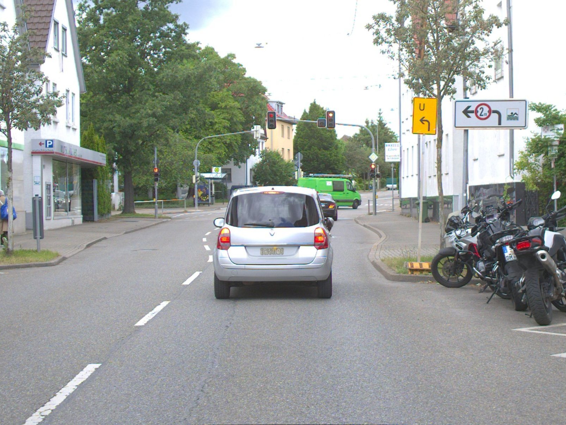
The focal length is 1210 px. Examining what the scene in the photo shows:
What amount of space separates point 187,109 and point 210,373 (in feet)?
208

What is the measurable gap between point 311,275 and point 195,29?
6215cm

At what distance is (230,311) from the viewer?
1542 cm

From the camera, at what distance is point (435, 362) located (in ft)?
36.0

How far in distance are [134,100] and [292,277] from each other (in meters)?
57.3

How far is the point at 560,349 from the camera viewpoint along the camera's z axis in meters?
12.0

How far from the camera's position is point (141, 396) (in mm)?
8969

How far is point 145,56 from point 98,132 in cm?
1164

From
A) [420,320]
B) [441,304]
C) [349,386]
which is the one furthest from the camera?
[441,304]

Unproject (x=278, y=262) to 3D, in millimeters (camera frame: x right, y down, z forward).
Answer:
(-63, 659, 16051)

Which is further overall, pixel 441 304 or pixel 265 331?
pixel 441 304

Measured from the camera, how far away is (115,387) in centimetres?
938

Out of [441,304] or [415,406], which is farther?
[441,304]

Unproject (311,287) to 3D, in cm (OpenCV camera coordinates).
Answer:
(39, 104, 1683)

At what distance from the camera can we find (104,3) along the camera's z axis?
7489 cm

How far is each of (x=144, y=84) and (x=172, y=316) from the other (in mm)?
62384

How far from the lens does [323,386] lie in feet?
31.2

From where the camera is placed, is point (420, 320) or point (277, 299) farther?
point (277, 299)

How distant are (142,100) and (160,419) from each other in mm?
65166

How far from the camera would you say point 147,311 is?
50.2ft

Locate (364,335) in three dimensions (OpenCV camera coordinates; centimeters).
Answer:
(88, 130, 1300)

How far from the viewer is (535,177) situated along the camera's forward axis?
32.6 metres

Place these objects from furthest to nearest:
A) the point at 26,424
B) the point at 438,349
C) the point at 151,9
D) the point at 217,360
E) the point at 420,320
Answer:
the point at 151,9 → the point at 420,320 → the point at 438,349 → the point at 217,360 → the point at 26,424
